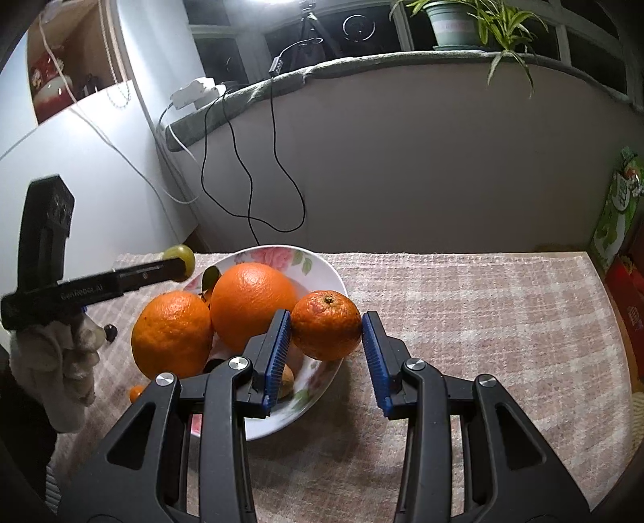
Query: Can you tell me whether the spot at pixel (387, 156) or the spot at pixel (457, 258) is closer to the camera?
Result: the spot at pixel (457, 258)
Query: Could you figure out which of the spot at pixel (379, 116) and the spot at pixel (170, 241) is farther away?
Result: the spot at pixel (170, 241)
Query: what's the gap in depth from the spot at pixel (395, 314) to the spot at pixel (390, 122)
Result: ~206 mm
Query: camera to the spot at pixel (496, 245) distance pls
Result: ~498 mm
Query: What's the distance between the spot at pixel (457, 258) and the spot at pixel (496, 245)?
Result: ~416 mm
